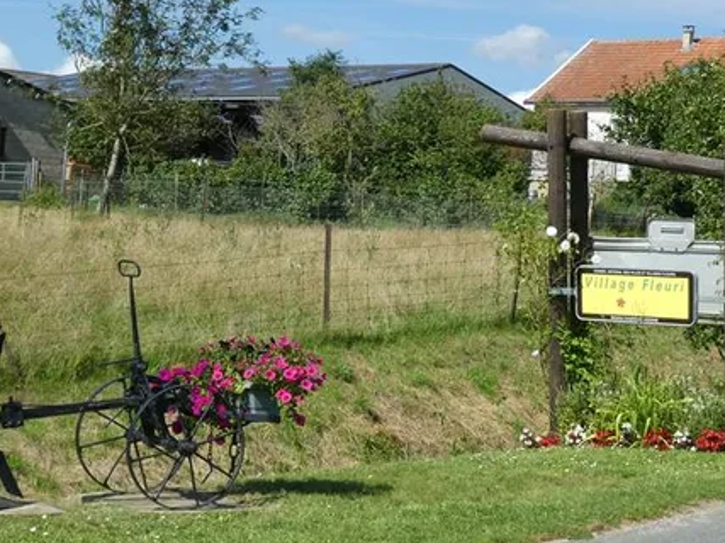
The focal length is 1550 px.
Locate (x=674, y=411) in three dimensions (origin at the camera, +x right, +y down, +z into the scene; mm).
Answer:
(3022, 1360, 14847)

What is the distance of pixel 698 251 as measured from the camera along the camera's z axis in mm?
15153

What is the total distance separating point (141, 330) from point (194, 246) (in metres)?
4.43

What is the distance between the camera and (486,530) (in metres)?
9.64

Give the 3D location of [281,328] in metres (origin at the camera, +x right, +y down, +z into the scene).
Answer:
(-1.01, 0.71, 19.50)

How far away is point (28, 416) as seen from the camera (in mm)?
10649

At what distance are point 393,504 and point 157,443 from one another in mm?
1704

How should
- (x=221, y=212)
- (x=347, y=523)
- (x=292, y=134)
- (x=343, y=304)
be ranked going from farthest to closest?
(x=292, y=134) → (x=221, y=212) → (x=343, y=304) → (x=347, y=523)

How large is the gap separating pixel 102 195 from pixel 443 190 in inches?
501

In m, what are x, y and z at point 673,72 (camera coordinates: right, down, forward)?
(7.10, -4.57, 35.03)

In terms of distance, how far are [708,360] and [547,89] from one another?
158 ft

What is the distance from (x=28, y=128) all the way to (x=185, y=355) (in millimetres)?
38471

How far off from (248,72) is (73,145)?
20794 mm

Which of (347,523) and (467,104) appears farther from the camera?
(467,104)

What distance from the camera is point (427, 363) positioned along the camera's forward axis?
20213mm

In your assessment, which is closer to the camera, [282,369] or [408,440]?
[282,369]

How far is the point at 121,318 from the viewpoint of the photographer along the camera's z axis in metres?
18.3

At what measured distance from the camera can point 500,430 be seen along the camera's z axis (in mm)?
19582

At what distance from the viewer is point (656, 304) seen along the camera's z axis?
14853mm

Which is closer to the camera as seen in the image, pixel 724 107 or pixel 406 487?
pixel 406 487

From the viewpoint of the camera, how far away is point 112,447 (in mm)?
15262

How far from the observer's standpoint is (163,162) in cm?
4638

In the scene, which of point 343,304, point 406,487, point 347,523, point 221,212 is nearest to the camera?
point 347,523
